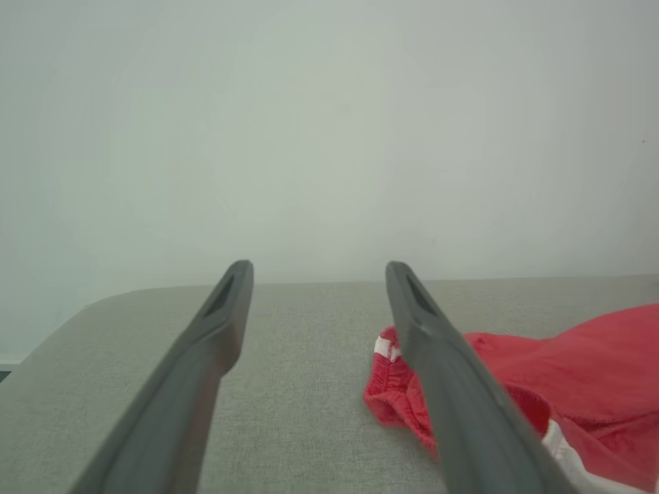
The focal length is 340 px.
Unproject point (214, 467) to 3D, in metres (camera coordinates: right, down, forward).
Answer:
(-0.081, 0.156, 0.221)

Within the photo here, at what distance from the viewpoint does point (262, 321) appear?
1.261ft

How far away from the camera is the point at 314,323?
38.2 centimetres

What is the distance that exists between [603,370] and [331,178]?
465 millimetres

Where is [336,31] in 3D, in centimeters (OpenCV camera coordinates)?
(1.1, -34.4, 54.1)

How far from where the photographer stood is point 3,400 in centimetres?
28.0

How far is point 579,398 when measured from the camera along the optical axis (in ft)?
0.801

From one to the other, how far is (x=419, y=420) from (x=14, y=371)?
40.9cm

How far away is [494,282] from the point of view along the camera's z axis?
1.650 ft

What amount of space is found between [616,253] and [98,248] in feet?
3.478

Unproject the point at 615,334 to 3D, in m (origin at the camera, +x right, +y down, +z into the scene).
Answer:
(0.252, 0.077, 0.297)

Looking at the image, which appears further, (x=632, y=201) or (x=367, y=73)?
(x=632, y=201)

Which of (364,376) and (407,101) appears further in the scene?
(407,101)

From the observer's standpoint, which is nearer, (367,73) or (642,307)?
(642,307)

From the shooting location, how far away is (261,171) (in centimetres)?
59.6

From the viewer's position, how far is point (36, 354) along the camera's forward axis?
0.345 meters

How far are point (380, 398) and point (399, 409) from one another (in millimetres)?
16

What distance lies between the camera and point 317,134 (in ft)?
1.922

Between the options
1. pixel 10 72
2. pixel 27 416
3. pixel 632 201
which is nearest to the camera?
pixel 27 416

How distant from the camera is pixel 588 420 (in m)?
0.236

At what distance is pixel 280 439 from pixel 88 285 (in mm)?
601

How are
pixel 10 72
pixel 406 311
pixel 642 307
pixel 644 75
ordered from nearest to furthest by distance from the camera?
pixel 406 311
pixel 642 307
pixel 10 72
pixel 644 75

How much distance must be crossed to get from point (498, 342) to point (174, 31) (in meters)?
0.631
